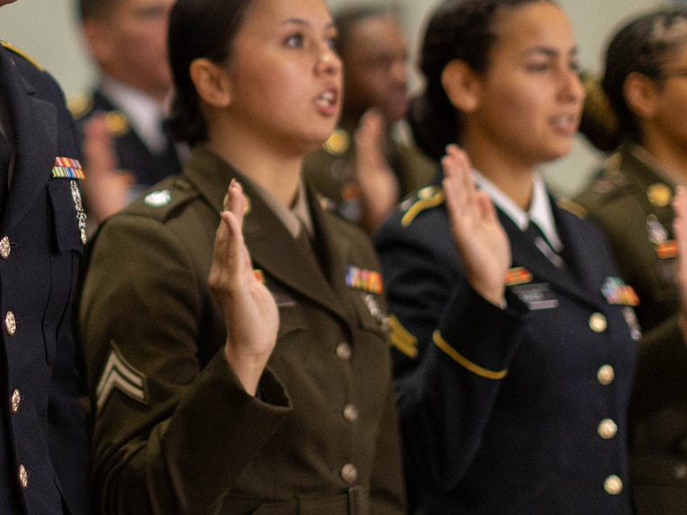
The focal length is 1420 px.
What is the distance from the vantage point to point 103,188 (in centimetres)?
314

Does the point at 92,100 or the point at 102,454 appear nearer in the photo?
the point at 102,454

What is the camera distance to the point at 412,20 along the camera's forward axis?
6784 millimetres

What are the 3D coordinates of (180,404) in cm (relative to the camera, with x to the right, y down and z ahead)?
(-20, 18, 178)

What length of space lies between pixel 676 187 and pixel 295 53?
1.11 m

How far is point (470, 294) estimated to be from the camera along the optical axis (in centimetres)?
224

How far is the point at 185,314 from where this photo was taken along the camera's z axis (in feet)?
6.40

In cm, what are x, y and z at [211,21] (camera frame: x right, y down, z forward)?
(-21, -38, 224)

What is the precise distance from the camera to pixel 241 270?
1745mm

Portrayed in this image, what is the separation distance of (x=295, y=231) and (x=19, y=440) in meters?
0.80

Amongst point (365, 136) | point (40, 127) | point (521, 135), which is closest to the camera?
point (40, 127)

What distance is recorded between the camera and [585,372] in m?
2.46

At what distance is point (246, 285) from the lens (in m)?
1.74

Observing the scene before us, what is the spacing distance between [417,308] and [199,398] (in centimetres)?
86

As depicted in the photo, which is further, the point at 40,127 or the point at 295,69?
the point at 295,69

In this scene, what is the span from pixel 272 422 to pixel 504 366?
24.4 inches

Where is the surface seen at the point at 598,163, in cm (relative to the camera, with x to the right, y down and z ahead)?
(108, -41, 619)

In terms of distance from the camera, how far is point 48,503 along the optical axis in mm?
1523

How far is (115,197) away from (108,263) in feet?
3.85

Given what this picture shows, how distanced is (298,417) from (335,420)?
6cm

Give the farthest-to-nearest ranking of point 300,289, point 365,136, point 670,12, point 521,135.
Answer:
point 365,136 > point 670,12 > point 521,135 > point 300,289

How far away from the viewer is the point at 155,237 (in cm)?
200
